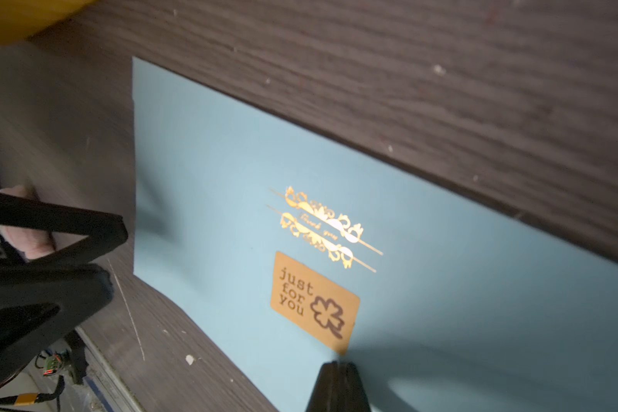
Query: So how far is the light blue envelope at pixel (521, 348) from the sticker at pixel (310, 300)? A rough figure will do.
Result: 6 cm
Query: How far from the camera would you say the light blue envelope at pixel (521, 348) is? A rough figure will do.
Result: 6 cm
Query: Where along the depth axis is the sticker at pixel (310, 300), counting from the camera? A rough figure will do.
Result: 9 cm
